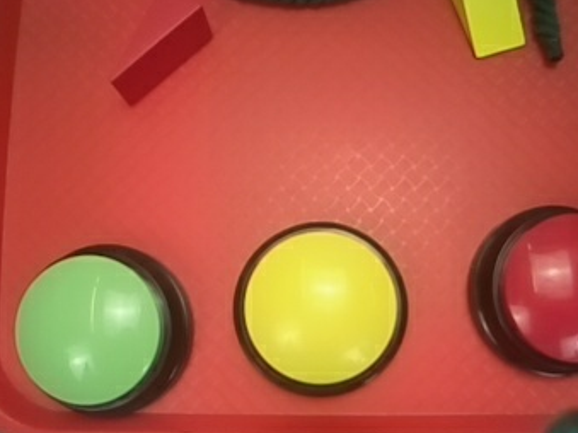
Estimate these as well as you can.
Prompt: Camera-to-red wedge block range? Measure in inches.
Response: 11.8 inches

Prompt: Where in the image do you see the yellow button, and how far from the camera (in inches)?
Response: (321, 307), 10.2 inches

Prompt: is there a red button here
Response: yes

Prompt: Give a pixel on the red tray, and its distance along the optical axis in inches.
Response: (328, 138), 12.2 inches

